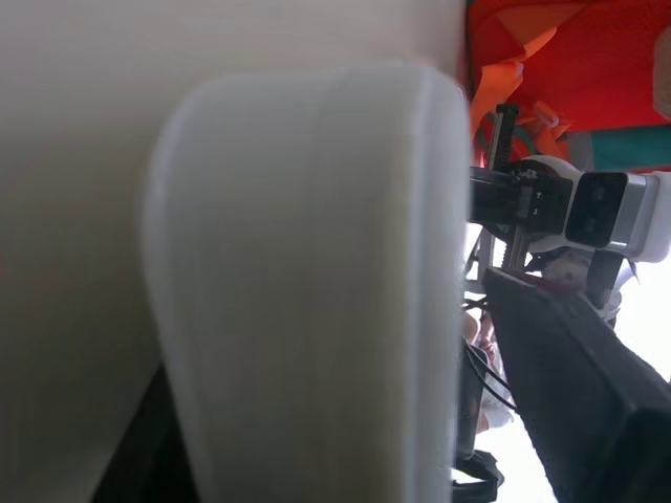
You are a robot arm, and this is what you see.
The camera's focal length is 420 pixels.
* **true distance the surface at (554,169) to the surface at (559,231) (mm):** 65
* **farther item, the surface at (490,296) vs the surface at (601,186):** surface at (601,186)
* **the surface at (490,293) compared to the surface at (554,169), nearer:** surface at (490,293)
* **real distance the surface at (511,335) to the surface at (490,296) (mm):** 15
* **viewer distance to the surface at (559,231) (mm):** 237
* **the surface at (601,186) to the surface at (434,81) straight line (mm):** 201
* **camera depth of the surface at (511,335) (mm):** 83
